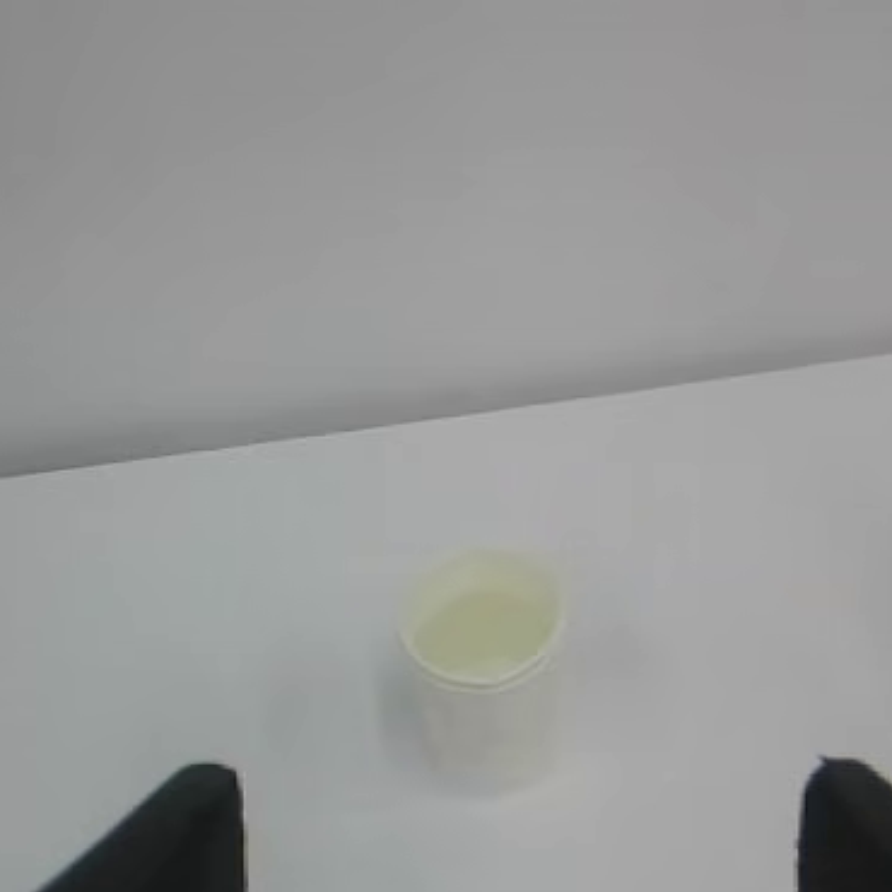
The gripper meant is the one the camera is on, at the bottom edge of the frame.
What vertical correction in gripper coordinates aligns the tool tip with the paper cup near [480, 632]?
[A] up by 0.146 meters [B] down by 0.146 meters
B
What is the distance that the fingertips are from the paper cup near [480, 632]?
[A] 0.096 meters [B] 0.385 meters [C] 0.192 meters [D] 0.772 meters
B
